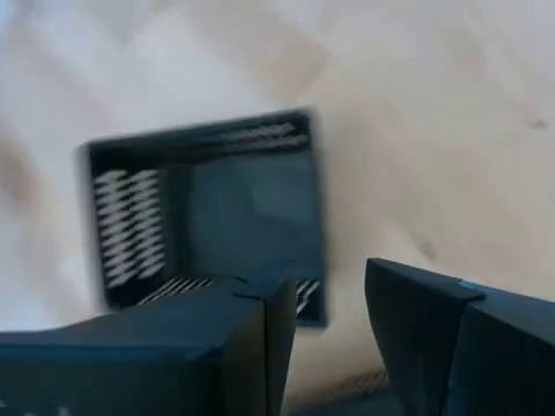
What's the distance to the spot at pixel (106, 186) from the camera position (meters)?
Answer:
About 0.253 m.
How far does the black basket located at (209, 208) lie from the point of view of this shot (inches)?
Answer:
11.2 in, roughly.
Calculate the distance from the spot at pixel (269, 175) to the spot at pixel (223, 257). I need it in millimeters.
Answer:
roughly 71 mm
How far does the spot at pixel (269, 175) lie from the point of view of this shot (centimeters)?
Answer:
It's about 26.4 cm away.
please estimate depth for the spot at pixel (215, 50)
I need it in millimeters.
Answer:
The camera is 283 mm from the spot at pixel (215, 50).
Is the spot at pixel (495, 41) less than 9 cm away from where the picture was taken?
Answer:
no
